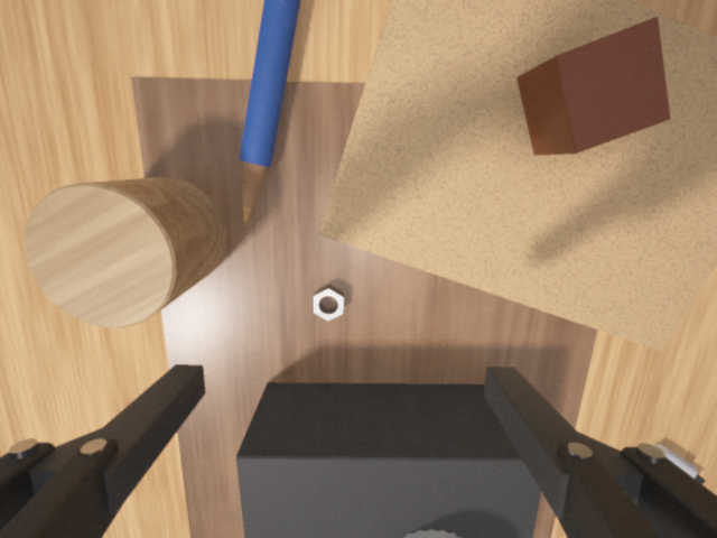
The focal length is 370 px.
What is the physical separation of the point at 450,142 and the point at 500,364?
0.133 metres

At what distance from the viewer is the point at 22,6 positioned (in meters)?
0.171

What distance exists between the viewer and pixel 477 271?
0.176 metres

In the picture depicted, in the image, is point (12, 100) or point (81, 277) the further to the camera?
point (12, 100)

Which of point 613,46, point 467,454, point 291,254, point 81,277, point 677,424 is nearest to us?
point 613,46

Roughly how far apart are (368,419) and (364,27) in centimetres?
19.1

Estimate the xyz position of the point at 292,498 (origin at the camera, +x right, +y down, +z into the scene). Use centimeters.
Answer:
(-3.0, 10.6, 17.2)

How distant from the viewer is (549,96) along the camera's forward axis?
13.4 cm

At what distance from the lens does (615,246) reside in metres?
0.172

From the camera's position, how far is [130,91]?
0.180 meters

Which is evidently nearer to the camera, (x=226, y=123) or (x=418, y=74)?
(x=418, y=74)

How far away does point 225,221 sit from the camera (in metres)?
0.196

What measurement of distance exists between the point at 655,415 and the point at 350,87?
265 mm

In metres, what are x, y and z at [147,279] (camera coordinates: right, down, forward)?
(-0.082, 0.004, 0.144)

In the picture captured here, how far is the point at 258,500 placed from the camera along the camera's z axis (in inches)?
6.78

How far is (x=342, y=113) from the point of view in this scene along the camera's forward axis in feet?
0.595

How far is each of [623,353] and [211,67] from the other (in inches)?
10.75
